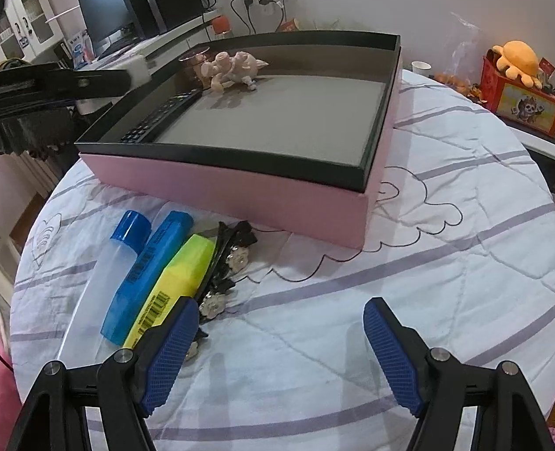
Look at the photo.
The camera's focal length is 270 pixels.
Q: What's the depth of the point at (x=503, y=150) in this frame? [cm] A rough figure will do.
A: Somewhere near 17 cm.
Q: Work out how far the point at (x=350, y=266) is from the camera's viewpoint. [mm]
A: Somewhere near 144 mm.
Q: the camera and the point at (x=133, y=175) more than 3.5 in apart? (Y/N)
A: Y
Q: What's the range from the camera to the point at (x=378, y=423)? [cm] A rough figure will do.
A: Its depth is about 9 cm.
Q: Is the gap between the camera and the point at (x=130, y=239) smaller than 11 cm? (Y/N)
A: N
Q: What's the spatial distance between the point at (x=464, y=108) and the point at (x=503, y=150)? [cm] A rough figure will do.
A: 7 cm
